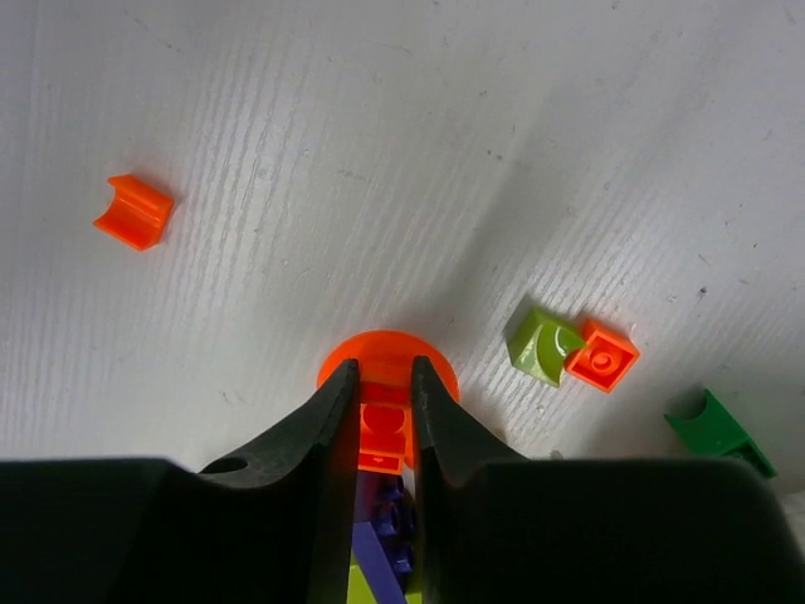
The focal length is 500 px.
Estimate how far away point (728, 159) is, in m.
0.130
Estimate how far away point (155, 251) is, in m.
0.153
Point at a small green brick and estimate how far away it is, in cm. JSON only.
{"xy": [546, 339], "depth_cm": 14.2}
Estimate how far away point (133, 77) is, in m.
0.135
